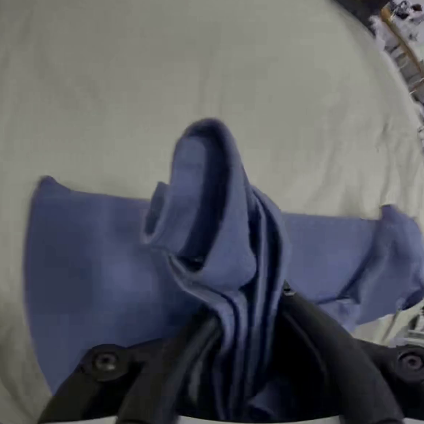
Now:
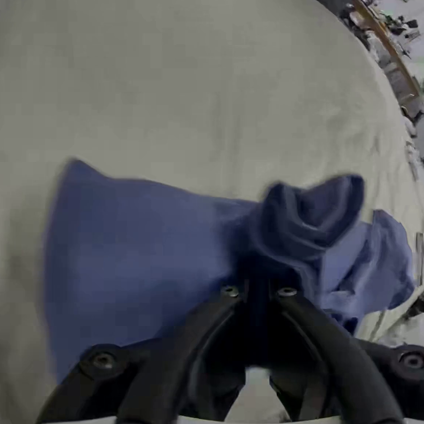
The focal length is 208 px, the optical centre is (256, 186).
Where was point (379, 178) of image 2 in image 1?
[389, 169]
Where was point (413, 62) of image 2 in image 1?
[420, 47]
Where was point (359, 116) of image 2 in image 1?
[364, 105]
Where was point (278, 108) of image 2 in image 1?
[271, 104]
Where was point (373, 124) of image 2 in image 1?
[380, 113]
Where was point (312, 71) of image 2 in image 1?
[310, 63]
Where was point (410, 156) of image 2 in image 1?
[422, 143]
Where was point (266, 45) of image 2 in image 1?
[257, 39]
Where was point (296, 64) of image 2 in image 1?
[291, 56]
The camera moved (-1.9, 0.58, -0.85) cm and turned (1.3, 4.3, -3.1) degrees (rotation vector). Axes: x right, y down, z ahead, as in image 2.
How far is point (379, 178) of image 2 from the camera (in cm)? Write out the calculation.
Same point in image 1: (389, 169)
Lens distortion: too large to triangulate
Estimated depth ≈ 36.1 cm
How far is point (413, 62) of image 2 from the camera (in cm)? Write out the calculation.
Same point in image 1: (420, 47)
Lens distortion: too large to triangulate
Estimated depth ≈ 353.5 cm
